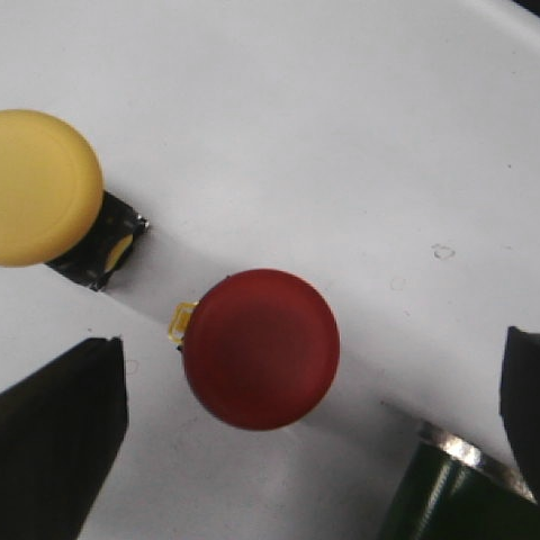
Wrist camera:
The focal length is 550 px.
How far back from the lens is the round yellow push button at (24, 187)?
Around 13.2 centimetres.
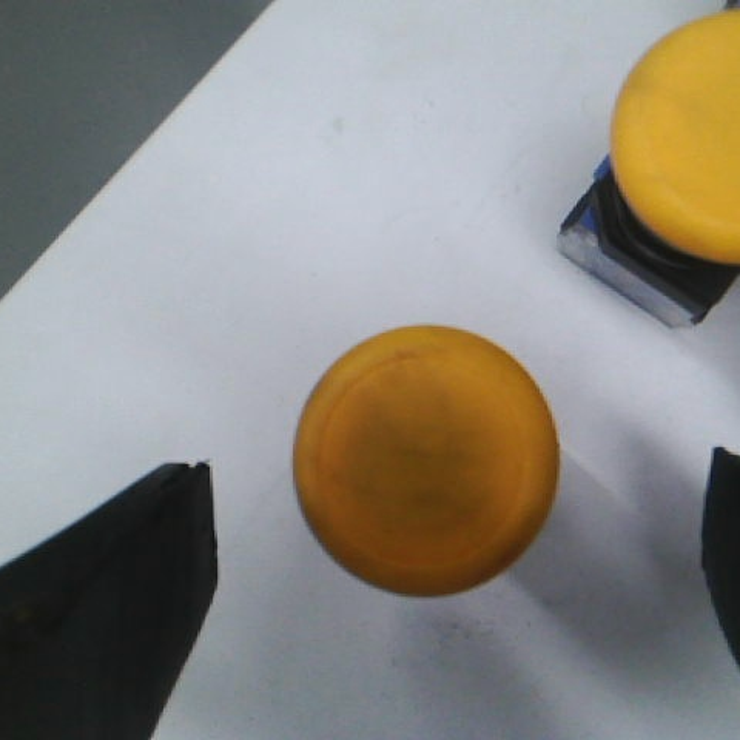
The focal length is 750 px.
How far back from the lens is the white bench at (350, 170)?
Around 19.0 centimetres.
